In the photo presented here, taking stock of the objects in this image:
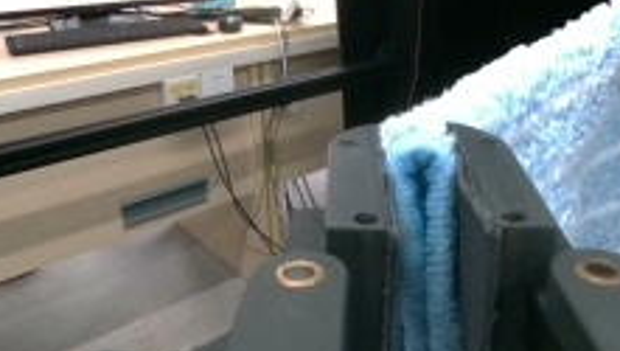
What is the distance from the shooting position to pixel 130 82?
1.263 meters

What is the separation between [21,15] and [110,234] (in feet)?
1.826

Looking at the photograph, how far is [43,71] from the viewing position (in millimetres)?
1192

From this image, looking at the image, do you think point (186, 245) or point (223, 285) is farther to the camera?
point (186, 245)

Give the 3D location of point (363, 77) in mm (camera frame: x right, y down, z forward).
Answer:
(110, -200, 1228)

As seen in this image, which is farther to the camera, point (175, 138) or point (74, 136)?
point (175, 138)

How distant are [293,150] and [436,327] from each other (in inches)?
59.88

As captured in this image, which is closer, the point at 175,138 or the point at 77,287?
the point at 175,138

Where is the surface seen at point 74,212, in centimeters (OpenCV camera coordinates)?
(-49.7, 7.6, 132.9)

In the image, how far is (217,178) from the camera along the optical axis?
1.507m

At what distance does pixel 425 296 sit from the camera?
0.299 feet

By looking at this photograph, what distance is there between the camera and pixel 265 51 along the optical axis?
1435 millimetres

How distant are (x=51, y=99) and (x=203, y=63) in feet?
1.059

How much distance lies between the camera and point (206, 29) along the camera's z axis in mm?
1472

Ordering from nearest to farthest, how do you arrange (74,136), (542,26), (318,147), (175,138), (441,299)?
(441,299) → (74,136) → (542,26) → (175,138) → (318,147)

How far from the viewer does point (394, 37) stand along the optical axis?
128.2cm

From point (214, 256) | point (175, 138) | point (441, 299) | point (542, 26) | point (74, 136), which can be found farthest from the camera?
point (214, 256)

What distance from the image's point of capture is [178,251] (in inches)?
76.61

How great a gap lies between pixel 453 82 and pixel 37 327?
48.33 inches

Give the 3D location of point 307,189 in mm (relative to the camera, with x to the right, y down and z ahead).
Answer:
(-5, 38, 1733)

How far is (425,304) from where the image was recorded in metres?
0.091

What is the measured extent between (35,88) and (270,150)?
0.585 meters

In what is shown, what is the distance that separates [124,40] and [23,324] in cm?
81.1
